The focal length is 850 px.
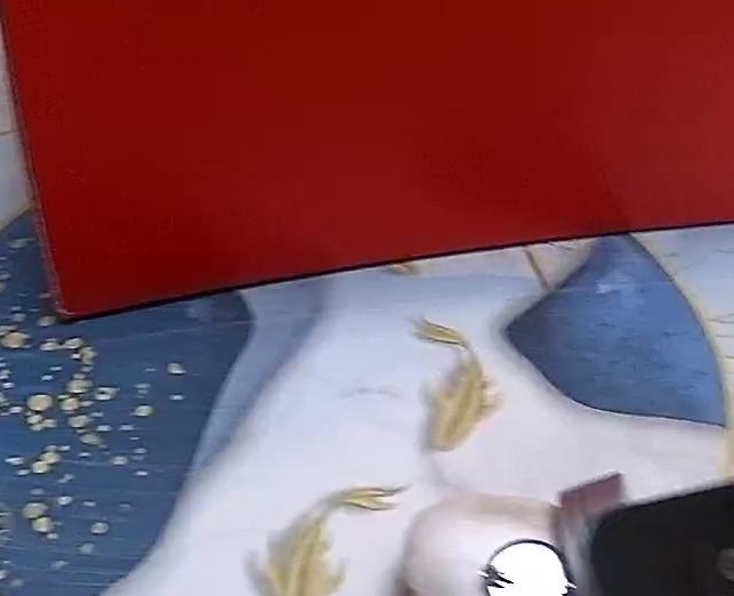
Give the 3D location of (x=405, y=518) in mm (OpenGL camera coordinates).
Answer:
(10, -53, -201)

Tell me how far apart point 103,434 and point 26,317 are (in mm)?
58

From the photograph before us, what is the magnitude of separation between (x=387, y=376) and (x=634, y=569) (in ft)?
0.400

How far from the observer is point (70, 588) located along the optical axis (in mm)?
179

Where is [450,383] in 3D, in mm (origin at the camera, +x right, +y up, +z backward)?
(23, -23, -239)

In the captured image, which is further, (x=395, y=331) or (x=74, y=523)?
(x=395, y=331)

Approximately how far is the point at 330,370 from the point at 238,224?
50 mm

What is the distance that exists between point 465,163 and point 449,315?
0.153 feet

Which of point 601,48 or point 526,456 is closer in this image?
point 526,456

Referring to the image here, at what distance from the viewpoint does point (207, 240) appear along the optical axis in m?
0.246

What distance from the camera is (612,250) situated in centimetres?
29.6

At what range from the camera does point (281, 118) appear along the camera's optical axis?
0.741ft

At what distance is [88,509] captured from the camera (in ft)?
0.643

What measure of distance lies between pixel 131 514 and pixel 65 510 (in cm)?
1.7

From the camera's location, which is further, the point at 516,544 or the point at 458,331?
the point at 458,331

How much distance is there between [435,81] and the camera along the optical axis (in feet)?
0.765

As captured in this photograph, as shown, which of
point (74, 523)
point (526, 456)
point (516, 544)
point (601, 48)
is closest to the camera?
point (516, 544)

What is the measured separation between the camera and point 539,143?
0.855 feet

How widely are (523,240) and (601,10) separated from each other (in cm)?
8.7

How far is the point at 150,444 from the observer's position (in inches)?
8.40

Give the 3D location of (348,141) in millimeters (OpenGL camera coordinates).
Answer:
(-5, 45, -239)

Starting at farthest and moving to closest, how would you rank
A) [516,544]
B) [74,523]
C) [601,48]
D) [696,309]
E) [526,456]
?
1. [696,309]
2. [601,48]
3. [526,456]
4. [74,523]
5. [516,544]

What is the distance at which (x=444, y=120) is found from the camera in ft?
0.801
